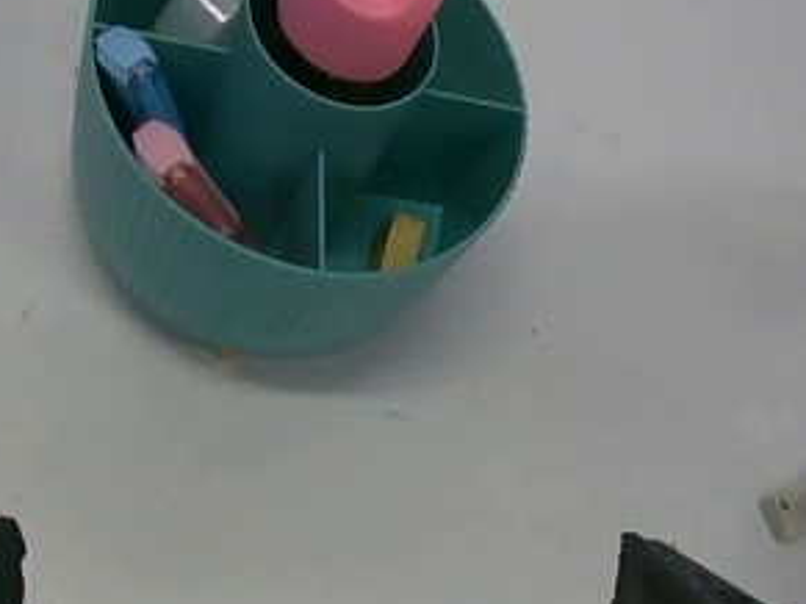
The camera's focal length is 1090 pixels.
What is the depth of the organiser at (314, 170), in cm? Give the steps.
Actual size ≈ 14.7 cm
Edge pixels: (79, 92), (521, 155)
Apparent size = √((521 − 79)² + (155 − 92)²) = 446 px
Distance from the camera = focal length × actual size ÷ apparent size = 1090 × 14.7 ÷ 446 = 35.9 cm
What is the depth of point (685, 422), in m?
0.471
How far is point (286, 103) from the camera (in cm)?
32.3
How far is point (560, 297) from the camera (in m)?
0.470
